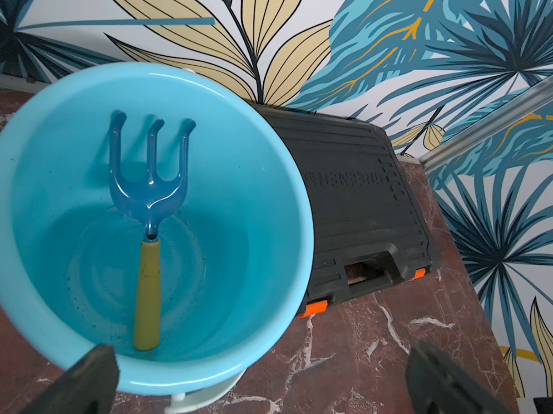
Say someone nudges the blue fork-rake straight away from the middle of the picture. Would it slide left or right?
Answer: left
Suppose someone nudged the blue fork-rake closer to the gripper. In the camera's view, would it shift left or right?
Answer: right
